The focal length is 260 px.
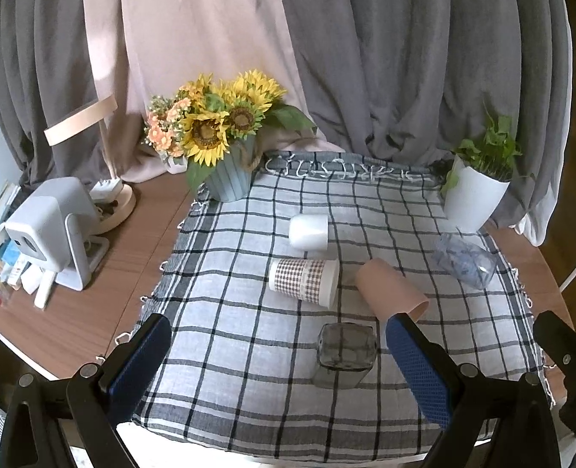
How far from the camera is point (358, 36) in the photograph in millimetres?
414

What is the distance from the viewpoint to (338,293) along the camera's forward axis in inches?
15.85

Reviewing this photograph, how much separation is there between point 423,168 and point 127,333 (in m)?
0.75

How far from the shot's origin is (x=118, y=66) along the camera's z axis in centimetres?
45.6

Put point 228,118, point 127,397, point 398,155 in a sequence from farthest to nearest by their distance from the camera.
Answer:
point 398,155 → point 228,118 → point 127,397

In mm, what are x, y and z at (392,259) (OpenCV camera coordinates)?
(191, 46, 452)

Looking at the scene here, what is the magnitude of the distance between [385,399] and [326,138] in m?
0.61

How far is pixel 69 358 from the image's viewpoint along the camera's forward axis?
0.29 metres

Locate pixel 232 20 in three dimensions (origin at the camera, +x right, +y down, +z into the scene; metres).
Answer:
(-0.110, -0.446, 0.403)

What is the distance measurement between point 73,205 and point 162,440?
40.6 centimetres

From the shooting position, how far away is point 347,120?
56.1 centimetres

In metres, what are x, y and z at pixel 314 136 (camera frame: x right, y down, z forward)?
(0.071, -0.255, 0.651)

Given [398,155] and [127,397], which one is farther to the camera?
[398,155]

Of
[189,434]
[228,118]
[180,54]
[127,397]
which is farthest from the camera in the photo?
[180,54]

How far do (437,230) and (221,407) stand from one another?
522 millimetres

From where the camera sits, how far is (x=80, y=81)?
0.48 m

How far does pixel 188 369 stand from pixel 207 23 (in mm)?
647

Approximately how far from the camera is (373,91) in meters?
0.50

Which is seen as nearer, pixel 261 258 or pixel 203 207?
pixel 261 258

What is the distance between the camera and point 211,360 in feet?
1.05

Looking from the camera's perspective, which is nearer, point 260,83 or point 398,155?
point 260,83

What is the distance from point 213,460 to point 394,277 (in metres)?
0.35

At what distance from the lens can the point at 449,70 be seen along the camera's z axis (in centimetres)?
44.1
